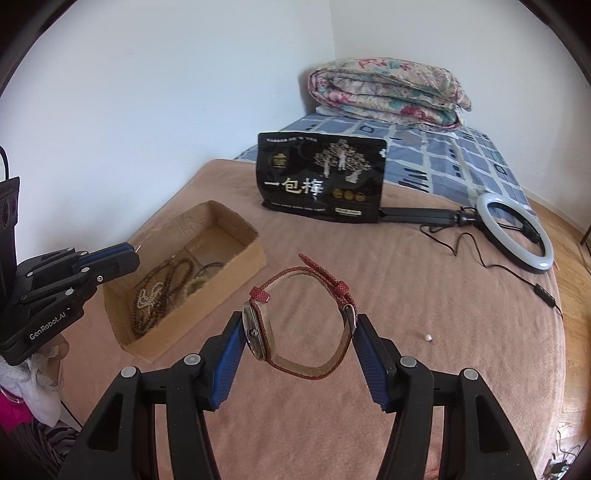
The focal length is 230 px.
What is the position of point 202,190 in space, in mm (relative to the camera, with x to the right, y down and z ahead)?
(-250, -175, 547)

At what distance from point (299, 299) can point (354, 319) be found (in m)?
0.210

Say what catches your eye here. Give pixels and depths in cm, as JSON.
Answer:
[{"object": "pink blanketed bed", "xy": [443, 295], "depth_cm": 28.7}, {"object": "red-strapped wristwatch", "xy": [303, 318], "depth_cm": 29.5}]

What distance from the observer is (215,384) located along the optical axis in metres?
0.069

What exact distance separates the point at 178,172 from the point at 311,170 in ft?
1.321

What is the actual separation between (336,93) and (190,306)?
3.421 feet

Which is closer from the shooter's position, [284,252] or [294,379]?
[294,379]

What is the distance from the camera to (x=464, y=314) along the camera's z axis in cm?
26.0

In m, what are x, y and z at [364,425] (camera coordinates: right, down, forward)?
(0.075, 0.187, 0.194)

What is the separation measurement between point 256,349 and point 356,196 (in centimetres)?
33.2

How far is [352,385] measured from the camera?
0.749 ft

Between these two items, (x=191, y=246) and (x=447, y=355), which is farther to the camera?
(x=191, y=246)

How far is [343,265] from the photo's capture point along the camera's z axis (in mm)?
346

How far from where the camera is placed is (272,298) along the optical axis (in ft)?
1.048

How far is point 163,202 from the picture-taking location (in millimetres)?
536

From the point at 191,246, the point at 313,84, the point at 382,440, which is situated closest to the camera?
the point at 382,440

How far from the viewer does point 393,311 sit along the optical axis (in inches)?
11.21

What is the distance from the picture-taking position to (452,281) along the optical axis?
29.9 cm
